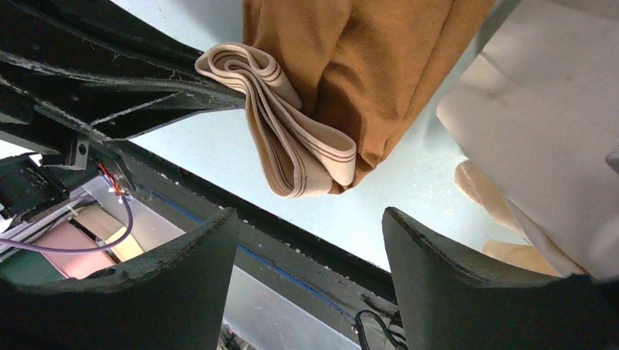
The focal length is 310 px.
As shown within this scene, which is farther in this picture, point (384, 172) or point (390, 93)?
point (384, 172)

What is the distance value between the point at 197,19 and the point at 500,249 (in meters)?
0.201

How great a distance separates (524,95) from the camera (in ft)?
0.302

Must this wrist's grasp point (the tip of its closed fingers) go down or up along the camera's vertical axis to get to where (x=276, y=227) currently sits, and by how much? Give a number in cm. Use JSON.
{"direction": "down", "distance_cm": 3.2}

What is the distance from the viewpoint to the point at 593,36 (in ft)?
0.269

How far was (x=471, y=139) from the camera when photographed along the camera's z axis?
4.08 inches

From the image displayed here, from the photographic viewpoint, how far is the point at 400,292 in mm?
123

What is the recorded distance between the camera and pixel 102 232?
0.758 meters

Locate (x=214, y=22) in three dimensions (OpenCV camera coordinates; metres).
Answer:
(-0.057, -0.089, 0.180)

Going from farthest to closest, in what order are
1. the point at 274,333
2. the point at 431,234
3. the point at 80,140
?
1. the point at 274,333
2. the point at 80,140
3. the point at 431,234

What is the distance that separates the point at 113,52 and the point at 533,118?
0.513ft

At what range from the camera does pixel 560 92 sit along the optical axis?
0.278 feet

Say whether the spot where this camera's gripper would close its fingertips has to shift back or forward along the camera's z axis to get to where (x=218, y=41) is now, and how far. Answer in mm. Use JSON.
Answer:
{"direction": "forward", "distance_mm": 38}

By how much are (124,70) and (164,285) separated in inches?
4.03

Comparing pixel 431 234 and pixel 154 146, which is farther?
pixel 154 146

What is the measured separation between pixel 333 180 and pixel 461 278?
3.49 inches

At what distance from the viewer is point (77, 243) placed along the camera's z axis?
736 millimetres

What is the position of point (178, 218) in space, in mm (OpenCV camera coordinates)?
(-190, 60, 446)

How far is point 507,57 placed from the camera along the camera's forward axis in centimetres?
9.5

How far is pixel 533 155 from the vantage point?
8.8 cm

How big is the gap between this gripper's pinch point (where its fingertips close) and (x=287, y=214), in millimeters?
120

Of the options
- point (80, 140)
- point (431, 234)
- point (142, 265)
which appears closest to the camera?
point (142, 265)

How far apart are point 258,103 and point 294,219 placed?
132 mm

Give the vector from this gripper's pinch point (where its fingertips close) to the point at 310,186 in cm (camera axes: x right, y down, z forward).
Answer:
(0.0, -1.3, -0.4)

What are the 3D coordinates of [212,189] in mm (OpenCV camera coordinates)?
(-109, 14, 343)

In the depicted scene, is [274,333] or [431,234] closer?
[431,234]

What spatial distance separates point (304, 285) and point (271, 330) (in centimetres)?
26.1
